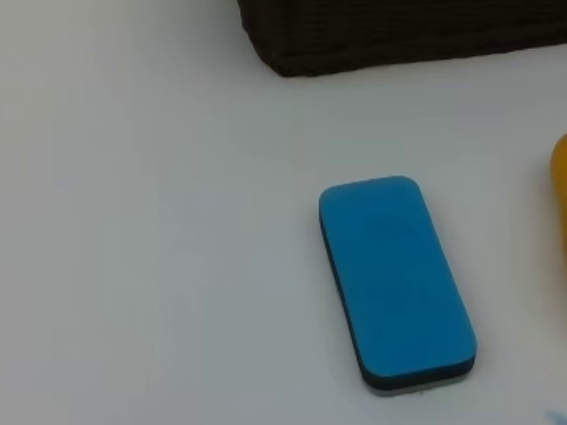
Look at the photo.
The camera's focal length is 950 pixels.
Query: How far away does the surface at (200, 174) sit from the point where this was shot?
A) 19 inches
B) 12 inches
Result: A
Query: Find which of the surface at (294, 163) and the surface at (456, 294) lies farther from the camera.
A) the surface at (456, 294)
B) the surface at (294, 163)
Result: B
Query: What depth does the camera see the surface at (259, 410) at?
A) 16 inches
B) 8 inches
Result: A
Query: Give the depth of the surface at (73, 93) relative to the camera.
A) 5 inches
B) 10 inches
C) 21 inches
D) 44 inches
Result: C
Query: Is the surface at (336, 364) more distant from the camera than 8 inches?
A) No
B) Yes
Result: B
